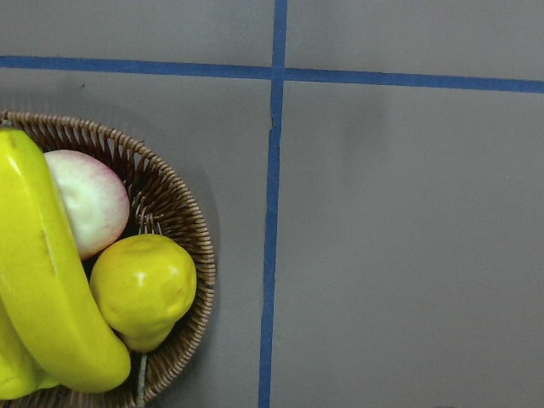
Input: If I drew a straight line from the spot @ (140, 285) to the spot @ (50, 281), how long would it be (meters)?
Output: I get 0.052 m.
Input: Judging by depth only, is the spot @ (50, 281) nearer to the viewer than point (50, 31)? (yes/no)
Output: Yes
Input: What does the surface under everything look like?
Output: It is a plain grey surface marked with crossing strips of blue tape.
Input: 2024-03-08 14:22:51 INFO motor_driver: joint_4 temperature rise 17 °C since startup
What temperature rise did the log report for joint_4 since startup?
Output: The log reported a rise of 17 °C for joint_4.
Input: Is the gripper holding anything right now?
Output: No gripper is visible in the photo, and nothing is seen being held.
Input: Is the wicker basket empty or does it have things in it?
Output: It has things in it, including yellow fruit-like items and a pale pinkish-white round one.
